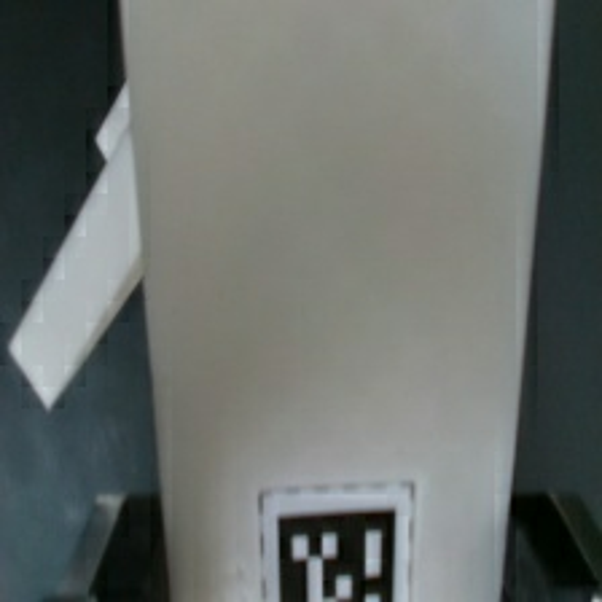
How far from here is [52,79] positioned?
0.218 m

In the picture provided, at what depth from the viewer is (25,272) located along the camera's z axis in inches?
9.21

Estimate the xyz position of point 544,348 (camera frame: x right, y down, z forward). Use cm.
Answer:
(13.8, 1.7, 24.6)

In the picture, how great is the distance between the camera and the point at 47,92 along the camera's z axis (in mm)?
219

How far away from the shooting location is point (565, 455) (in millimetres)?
258

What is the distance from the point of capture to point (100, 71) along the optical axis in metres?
0.218

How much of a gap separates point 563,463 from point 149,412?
24.9 centimetres

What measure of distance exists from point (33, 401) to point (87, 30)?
0.123 metres

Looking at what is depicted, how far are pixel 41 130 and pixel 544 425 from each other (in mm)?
297

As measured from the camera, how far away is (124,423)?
0.818 ft

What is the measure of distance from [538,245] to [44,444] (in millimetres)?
290

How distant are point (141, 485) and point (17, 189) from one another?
11.4 cm

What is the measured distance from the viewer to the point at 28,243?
0.759ft

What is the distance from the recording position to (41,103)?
220 millimetres

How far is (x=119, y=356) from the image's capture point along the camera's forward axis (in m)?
0.243

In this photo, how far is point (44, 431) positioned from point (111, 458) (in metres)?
0.039

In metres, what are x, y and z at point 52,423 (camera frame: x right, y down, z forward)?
(-0.147, 0.042, 0.248)

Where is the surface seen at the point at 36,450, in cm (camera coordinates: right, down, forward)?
(-15.8, 5.1, 25.1)

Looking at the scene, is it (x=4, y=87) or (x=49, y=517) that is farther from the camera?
(x=49, y=517)
